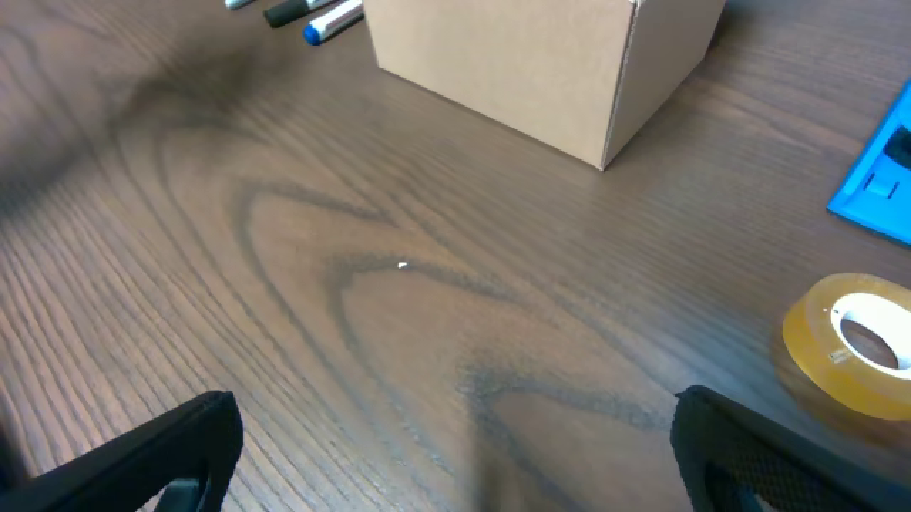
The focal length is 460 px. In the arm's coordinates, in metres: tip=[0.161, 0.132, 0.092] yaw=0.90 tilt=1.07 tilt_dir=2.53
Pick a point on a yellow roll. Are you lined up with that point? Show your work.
Yellow roll: at (856, 297)
Going straight down, the gripper lands at: (482, 502)
Gap right in the picture: about 0.160 m
Gap up in the picture: about 0.072 m
Picture right, in the arm's axes = (cos(yaw), sin(yaw)) = (cos(0.90), sin(0.90)) = (0.622, 0.783)
Picture up, in the arm's axes = (-sin(yaw), cos(yaw)) = (-0.783, 0.622)
Move = gap right * picture right + gap up * picture up = 0.160 * (0.622, 0.783) + 0.072 * (-0.783, 0.622) = (0.043, 0.170) m
New position = tip + move = (0.161, 0.132) + (0.043, 0.170) = (0.204, 0.302) m
Distance to move = sqrt(0.043^2 + 0.170^2) = 0.175 m
Lined up (within 0.02 m)? 0.175 >= 0.02, so no
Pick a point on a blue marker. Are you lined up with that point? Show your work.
Blue marker: at (328, 26)
Going straight down, the gripper lands at: (482, 502)
Gap right in the picture: about -0.114 m
Gap up in the picture: about 0.346 m
Picture right, in the arm's axes = (cos(yaw), sin(yaw)) = (cos(0.90), sin(0.90)) = (0.622, 0.783)
Picture up, in the arm's axes = (-sin(yaw), cos(yaw)) = (-0.783, 0.622)
Move = gap right * picture right + gap up * picture up = -0.114 * (0.622, 0.783) + 0.346 * (-0.783, 0.622) = (-0.342, 0.126) m
New position = tip + move = (0.161, 0.132) + (-0.342, 0.126) = (-0.181, 0.258) m
Distance to move = sqrt((-0.342)^2 + 0.126^2) = 0.364 m
Lined up (within 0.02 m)? 0.364 >= 0.02, so no
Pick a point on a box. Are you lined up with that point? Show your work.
Box: at (567, 68)
Going straight down, the gripper lands at: (482, 502)
Gap right in the picture: about 0.054 m
Gap up in the picture: about 0.187 m
Picture right, in the arm's axes = (cos(yaw), sin(yaw)) = (cos(0.90), sin(0.90)) = (0.622, 0.783)
Picture up, in the arm's axes = (-sin(yaw), cos(yaw)) = (-0.783, 0.622)
Move = gap right * picture right + gap up * picture up = 0.054 * (0.622, 0.783) + 0.187 * (-0.783, 0.622) = (-0.113, 0.159) m
New position = tip + move = (0.161, 0.132) + (-0.113, 0.159) = (0.048, 0.291) m
Distance to move = sqrt((-0.113)^2 + 0.159^2) = 0.195 m
Lined up (within 0.02 m)? 0.195 >= 0.02, so no
